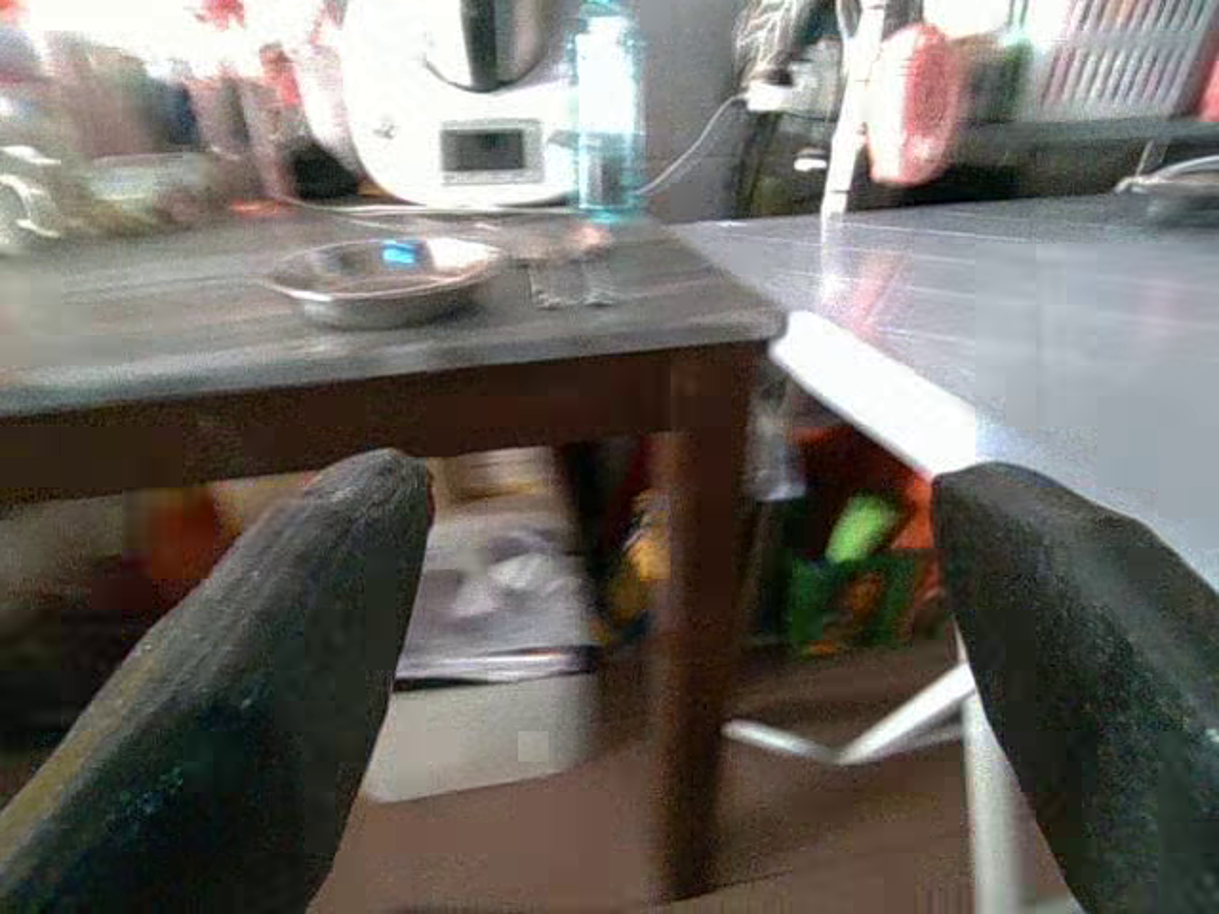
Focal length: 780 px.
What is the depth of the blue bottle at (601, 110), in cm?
79.2
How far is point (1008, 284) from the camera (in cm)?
59.5
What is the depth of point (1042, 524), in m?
0.078
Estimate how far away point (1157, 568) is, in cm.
6.9
